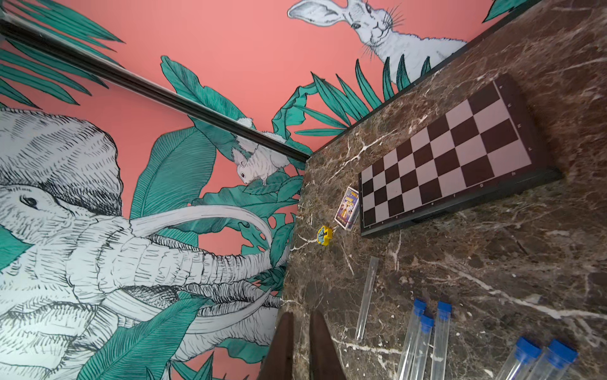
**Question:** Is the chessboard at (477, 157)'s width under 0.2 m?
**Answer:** yes

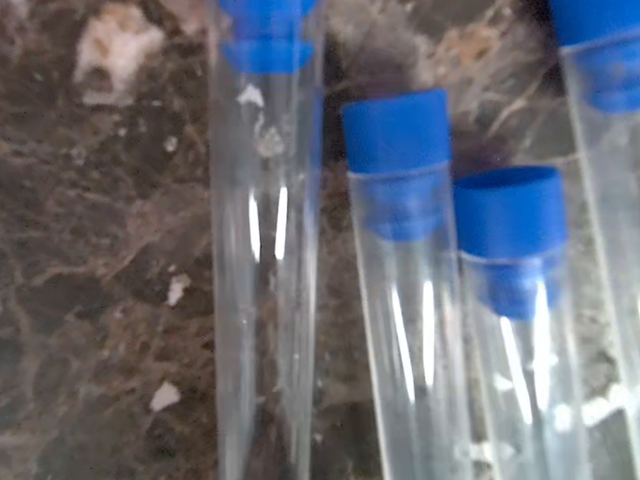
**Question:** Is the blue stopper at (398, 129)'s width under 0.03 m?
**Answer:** yes

